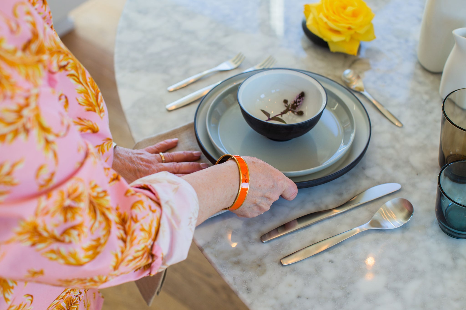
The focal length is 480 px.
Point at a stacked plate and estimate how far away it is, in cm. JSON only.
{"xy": [295, 152], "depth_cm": 72.1}
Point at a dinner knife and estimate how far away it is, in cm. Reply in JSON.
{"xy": [332, 212], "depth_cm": 65.7}
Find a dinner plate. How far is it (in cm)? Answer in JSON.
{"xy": [331, 94], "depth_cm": 77.7}
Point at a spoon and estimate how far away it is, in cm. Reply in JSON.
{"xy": [378, 221], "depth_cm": 64.2}
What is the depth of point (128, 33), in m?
0.972
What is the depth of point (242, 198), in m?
0.622
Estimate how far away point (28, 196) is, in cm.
46.1
